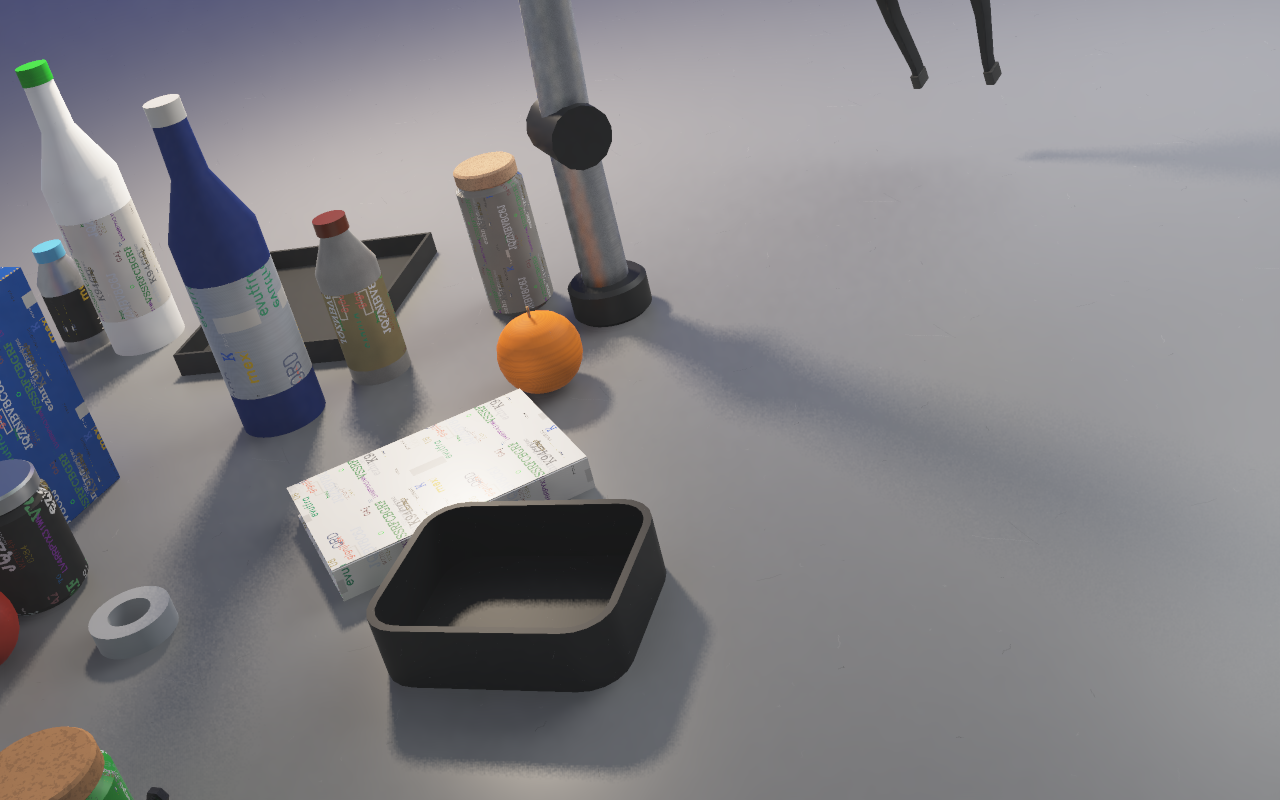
Prompt: how far away is the bottle at (358, 303) from the camera in this shot
Give it in metres.
Response: Along the camera's viewing axis, the bottle at (358, 303) is 1.29 metres out.

Prompt: Camera distance of the jar at (503, 233)? Give it in metres.
Response: From where the picture was taken, the jar at (503, 233) is about 1.35 metres away.

Prompt: Depth estimate for the surface at (459, 111), please. Give it in metres.
Response: Along the camera's viewing axis, the surface at (459, 111) is 1.98 metres out.

Prompt: Which is closer to the camera if you compare the surface at (633, 21) and the surface at (34, 477)?
Response: Between the surface at (633, 21) and the surface at (34, 477), the one that comes first in depth is the surface at (34, 477).

Prompt: How far off is the bottle at (358, 303) from the jar at (503, 233)? Give it in metres.
Response: The segment joining the jar at (503, 233) and the bottle at (358, 303) has a length of 0.15 metres.

